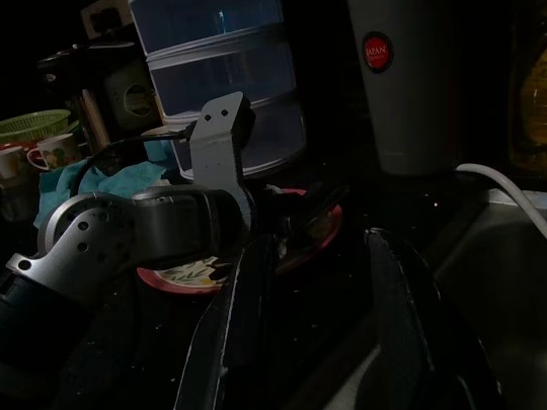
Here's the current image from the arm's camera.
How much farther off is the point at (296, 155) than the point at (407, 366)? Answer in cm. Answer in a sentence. The depth gap between the point at (407, 366) and the farther point at (296, 155) is 56.5 centimetres.
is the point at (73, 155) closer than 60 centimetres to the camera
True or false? False
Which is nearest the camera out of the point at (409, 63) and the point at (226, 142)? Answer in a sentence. Of the point at (409, 63) and the point at (226, 142), nearest the camera position is the point at (226, 142).
